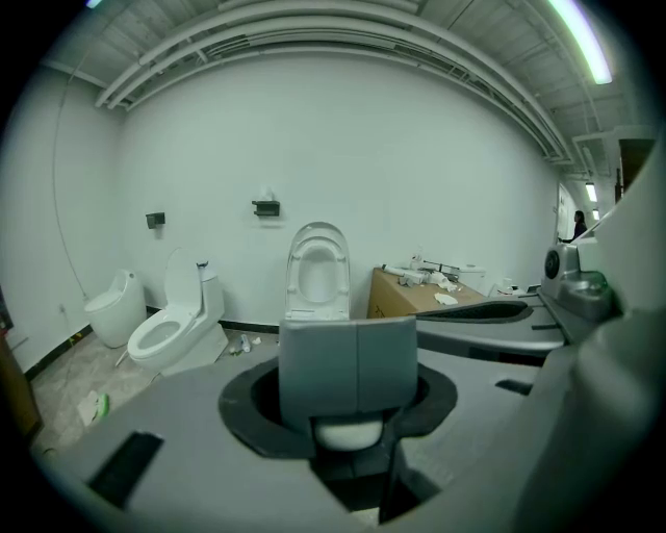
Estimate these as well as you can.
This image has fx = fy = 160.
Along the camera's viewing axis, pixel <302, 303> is 903 mm out.
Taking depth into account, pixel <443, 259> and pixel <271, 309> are 1552 mm apart.
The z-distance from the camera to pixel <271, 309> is 1269 mm.
